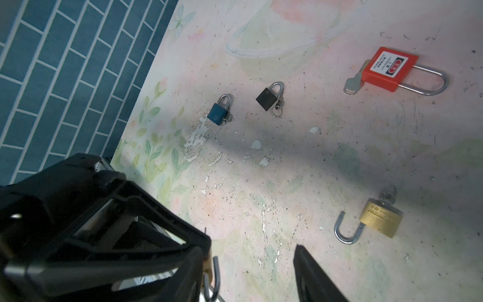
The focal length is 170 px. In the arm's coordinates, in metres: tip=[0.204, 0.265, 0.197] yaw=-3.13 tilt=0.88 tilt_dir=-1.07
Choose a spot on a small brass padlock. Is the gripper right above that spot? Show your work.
Small brass padlock: at (380, 218)
Where the gripper would land: (305, 226)
Gap right in the picture ≈ 0.089 m
Gap up in the picture ≈ 0.013 m
Picture right, in the arm's axes = (cos(yaw), sin(yaw)) = (cos(-3.13), sin(-3.13)) = (-1.000, -0.012)
Picture up, in the arm's axes = (-sin(yaw), cos(yaw)) = (0.012, -1.000)
Move = gap right × picture right + gap up × picture up = 0.089 × (-1.000, -0.012) + 0.013 × (0.012, -1.000) = (-0.089, -0.014) m
Target = tip + move = (0.204, 0.265) + (-0.089, -0.014) = (0.115, 0.251) m
Distance to move = √((-0.089)² + (-0.014)²) = 0.090 m
Lined up (within 0.02 m)? 0.090 ≥ 0.02, so no
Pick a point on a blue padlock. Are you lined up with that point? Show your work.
Blue padlock: at (217, 112)
Where the gripper would land: (305, 226)
Gap right in the picture ≈ -0.155 m
Gap up in the picture ≈ 0.208 m
Picture right, in the arm's axes = (cos(yaw), sin(yaw)) = (cos(-3.13), sin(-3.13)) = (-1.000, -0.012)
Picture up, in the arm's axes = (-sin(yaw), cos(yaw)) = (0.012, -1.000)
Move = gap right × picture right + gap up × picture up = -0.155 × (-1.000, -0.012) + 0.208 × (0.012, -1.000) = (0.157, -0.206) m
Target = tip + move = (0.204, 0.265) + (0.157, -0.206) = (0.361, 0.059) m
Distance to move = √(0.157² + (-0.206)²) = 0.259 m
Lined up (within 0.02 m)? 0.259 ≥ 0.02, so no
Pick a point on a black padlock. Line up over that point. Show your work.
Black padlock: at (267, 98)
Where the gripper would land: (305, 226)
Gap right in the picture ≈ -0.045 m
Gap up in the picture ≈ 0.205 m
Picture right, in the arm's axes = (cos(yaw), sin(yaw)) = (cos(-3.13), sin(-3.13)) = (-1.000, -0.012)
Picture up, in the arm's axes = (-sin(yaw), cos(yaw)) = (0.012, -1.000)
Move = gap right × picture right + gap up × picture up = -0.045 × (-1.000, -0.012) + 0.205 × (0.012, -1.000) = (0.047, -0.204) m
Target = tip + move = (0.204, 0.265) + (0.047, -0.204) = (0.251, 0.061) m
Distance to move = √(0.047² + (-0.204)²) = 0.209 m
Already lined up (within 0.02 m)? 0.209 ≥ 0.02, so no
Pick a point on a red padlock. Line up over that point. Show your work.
Red padlock: at (387, 69)
Where the gripper would land: (305, 226)
Gap right in the picture ≈ 0.124 m
Gap up in the picture ≈ 0.187 m
Picture right, in the arm's axes = (cos(yaw), sin(yaw)) = (cos(-3.13), sin(-3.13)) = (-1.000, -0.012)
Picture up, in the arm's axes = (-sin(yaw), cos(yaw)) = (0.012, -1.000)
Move = gap right × picture right + gap up × picture up = 0.124 × (-1.000, -0.012) + 0.187 × (0.012, -1.000) = (-0.122, -0.188) m
Target = tip + move = (0.204, 0.265) + (-0.122, -0.188) = (0.082, 0.077) m
Distance to move = √((-0.122)² + (-0.188)²) = 0.224 m
Already lined up (within 0.02 m)? 0.224 ≥ 0.02, so no
